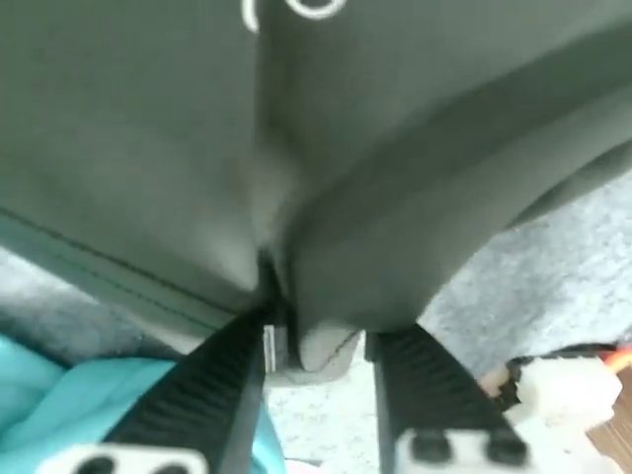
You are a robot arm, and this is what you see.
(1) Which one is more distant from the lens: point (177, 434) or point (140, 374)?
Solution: Point (140, 374)
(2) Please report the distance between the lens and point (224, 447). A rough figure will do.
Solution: 8 centimeters
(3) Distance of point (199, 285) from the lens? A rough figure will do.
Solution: 12 centimeters
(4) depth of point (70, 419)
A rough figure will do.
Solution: 12 centimeters
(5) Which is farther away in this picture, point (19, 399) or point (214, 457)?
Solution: Point (19, 399)
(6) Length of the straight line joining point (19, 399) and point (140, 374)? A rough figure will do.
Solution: 3 centimeters
